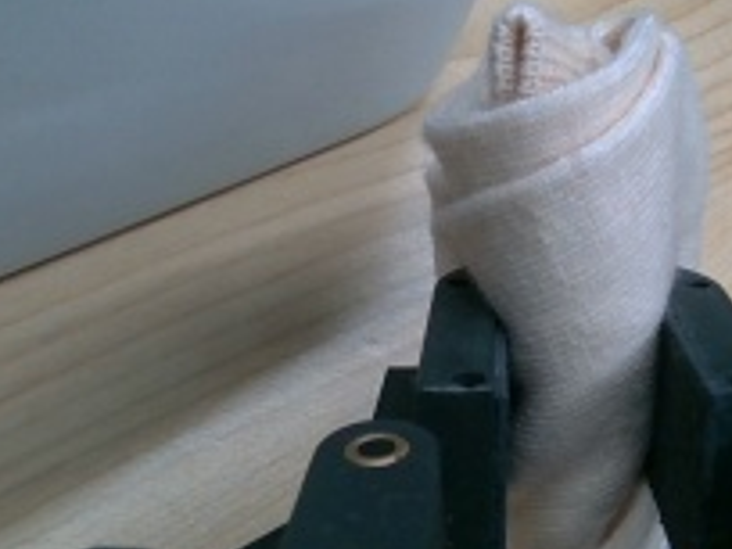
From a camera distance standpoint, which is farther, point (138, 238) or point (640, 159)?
point (138, 238)

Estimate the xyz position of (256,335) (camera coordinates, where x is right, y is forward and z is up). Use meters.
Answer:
(-0.020, 0.157, -0.012)

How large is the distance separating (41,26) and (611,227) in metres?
0.075

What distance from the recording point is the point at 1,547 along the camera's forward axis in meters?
0.132

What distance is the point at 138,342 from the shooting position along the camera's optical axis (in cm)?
15.3

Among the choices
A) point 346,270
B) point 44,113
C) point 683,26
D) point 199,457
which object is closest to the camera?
point 44,113

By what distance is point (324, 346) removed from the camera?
0.521 ft

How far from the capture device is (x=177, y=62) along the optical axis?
0.125 metres

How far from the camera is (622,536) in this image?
0.091 meters

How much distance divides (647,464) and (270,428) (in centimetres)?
7.7

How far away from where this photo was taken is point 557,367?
0.086m

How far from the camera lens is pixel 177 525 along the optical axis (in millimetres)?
137

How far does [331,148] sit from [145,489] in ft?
0.277

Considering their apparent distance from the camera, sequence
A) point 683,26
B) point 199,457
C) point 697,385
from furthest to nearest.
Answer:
point 683,26 > point 199,457 > point 697,385

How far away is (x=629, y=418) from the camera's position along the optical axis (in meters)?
0.088

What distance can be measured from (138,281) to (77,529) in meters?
0.047

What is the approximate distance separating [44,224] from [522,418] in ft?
0.306

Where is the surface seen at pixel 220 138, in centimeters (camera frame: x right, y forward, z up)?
(-2.6, 15.2, 2.5)

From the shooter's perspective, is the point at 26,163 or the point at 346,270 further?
the point at 346,270

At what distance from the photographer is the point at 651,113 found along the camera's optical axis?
0.080 meters

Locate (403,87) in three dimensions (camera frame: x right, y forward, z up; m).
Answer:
(0.009, 0.176, 0.042)

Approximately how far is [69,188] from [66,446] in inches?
1.72

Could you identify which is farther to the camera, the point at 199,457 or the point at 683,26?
the point at 683,26
